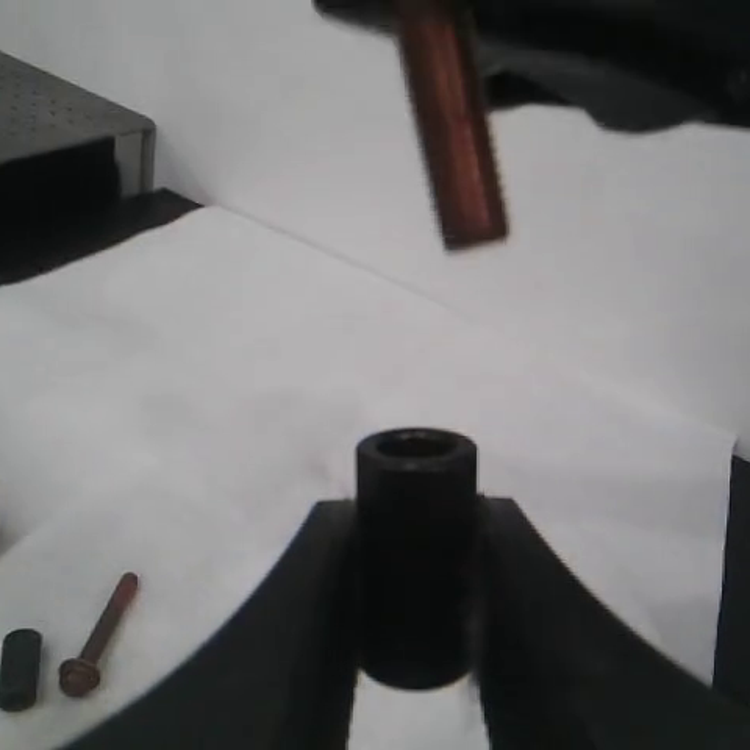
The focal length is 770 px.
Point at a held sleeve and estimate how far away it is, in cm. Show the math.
Position in the image: (417, 469)
Edge pixels: (417, 428), (417, 689)
Size in the image = 689 - 428 = 261 px
Physical size: about 3.6 cm
Depth = focal length * physical size / size in the image = 770 * 3.6 / 261 = 10.6 cm
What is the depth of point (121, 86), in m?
0.80
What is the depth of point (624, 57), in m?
0.12
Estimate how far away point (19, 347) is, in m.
0.55
